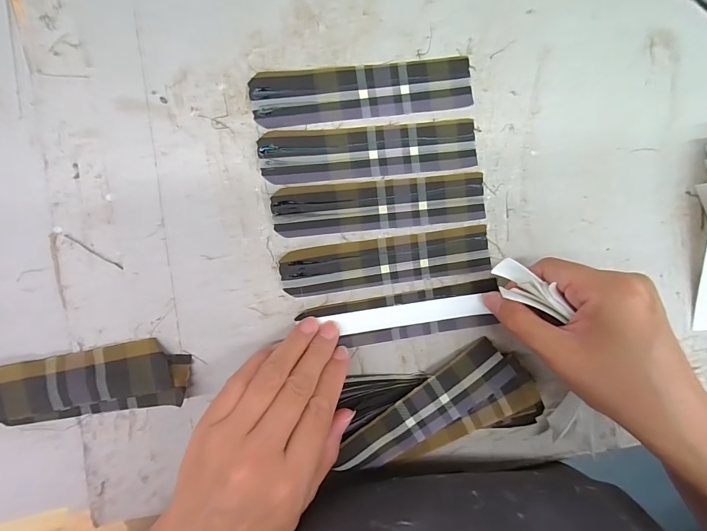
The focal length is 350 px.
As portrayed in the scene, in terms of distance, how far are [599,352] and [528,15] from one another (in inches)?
8.54

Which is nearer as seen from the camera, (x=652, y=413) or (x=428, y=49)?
(x=652, y=413)

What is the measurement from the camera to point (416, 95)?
0.233 m

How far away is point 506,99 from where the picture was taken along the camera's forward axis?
0.239 m

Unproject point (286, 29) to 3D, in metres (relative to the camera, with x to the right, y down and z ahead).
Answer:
(-0.041, -0.145, 0.217)

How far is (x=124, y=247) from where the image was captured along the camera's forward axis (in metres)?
0.219

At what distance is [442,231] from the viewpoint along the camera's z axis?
0.798 feet

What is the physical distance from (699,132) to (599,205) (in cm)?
8.9

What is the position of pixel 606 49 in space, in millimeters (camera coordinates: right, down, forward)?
(174, -149, 245)

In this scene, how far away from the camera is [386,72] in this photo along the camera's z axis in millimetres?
228

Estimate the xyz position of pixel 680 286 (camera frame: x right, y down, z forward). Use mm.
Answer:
(244, 16, 265)

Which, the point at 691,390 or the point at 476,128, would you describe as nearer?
the point at 691,390

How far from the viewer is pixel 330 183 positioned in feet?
0.763

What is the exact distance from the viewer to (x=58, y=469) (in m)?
0.226

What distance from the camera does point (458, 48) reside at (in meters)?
0.232

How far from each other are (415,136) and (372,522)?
0.230 m

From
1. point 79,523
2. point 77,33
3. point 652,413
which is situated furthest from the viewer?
point 79,523

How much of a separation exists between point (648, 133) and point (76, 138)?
1.237 feet

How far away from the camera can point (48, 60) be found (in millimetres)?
203

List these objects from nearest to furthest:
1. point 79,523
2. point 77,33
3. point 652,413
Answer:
1. point 652,413
2. point 77,33
3. point 79,523

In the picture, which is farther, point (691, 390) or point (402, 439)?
point (402, 439)

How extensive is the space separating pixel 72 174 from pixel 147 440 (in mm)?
174

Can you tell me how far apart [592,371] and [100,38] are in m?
0.335
